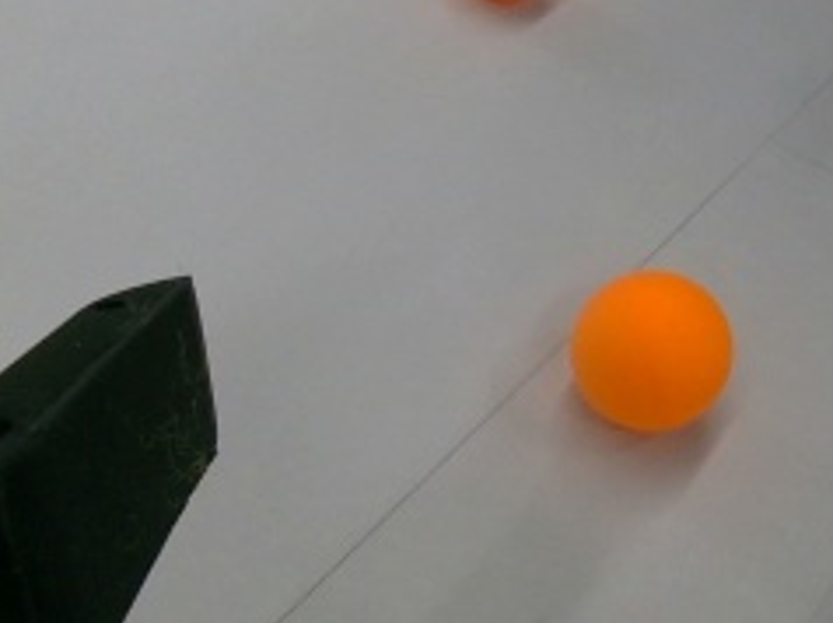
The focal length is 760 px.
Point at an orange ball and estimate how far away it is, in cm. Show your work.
Location: (652, 337)
Edge pixels: (615, 422), (687, 278)
Size in the image = √((687 - 615)² + (422 - 278)²) = 161 px
Physical size ≈ 3.9 cm
Distance = focal length · physical size / size in the image = 760 · 3.9 / 161 = 18.4 cm
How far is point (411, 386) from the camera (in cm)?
20.6
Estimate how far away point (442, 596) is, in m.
0.175
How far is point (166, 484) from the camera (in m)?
0.086
